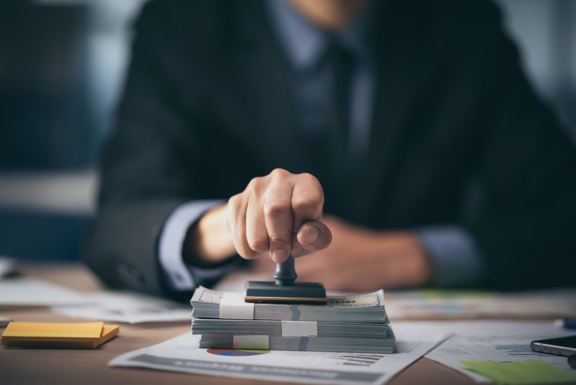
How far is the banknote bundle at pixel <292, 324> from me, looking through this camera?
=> 47.9 cm
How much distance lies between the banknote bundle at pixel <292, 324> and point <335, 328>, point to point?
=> 3.5 cm
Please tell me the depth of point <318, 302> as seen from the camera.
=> 49.1 cm
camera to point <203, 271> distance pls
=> 65.8 cm
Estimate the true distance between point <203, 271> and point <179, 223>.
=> 5.9 cm
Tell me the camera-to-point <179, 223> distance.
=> 64.3 cm
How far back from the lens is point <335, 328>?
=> 48.3 cm
